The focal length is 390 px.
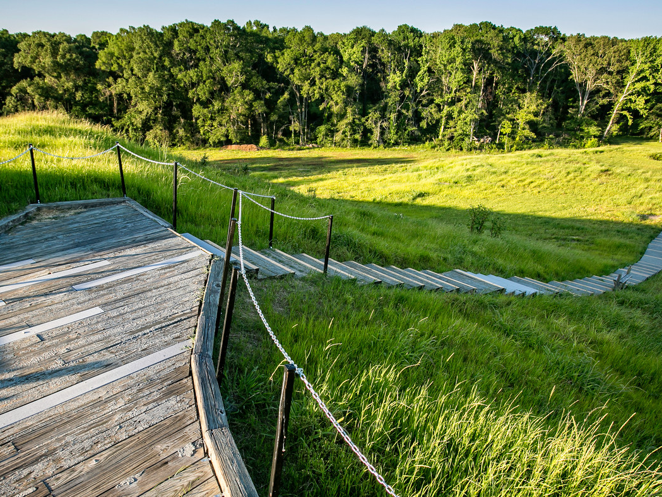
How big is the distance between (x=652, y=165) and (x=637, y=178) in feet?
22.0

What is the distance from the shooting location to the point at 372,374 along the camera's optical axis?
11.2 ft

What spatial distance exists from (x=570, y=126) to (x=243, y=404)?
67960 mm

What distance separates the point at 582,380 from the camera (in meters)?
5.00

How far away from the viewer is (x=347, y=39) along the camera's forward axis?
5849 cm

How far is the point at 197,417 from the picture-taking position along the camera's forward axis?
255 centimetres

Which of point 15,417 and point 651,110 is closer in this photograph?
point 15,417

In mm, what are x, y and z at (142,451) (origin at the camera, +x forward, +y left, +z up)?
(2240, 1156, -1242)

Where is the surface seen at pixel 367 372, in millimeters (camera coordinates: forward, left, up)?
(3479, -298, -1090)

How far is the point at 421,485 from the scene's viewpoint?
8.62 feet

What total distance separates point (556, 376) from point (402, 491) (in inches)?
125

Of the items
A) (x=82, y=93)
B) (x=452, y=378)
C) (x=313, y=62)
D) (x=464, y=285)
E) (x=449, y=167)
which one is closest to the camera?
(x=452, y=378)

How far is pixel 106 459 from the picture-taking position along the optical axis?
216 cm

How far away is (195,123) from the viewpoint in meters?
51.9

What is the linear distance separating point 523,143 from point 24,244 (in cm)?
5897

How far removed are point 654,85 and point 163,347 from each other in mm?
70802

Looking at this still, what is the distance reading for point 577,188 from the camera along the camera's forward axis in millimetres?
28984

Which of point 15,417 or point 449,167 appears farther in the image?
point 449,167

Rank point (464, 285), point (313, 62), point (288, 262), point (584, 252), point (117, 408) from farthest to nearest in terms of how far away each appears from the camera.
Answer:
point (313, 62), point (584, 252), point (464, 285), point (288, 262), point (117, 408)

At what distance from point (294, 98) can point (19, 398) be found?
60542 millimetres

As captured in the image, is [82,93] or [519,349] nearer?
[519,349]

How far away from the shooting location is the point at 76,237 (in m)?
5.39

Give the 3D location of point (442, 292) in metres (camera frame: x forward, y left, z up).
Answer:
(7.08, -1.90, -0.77)
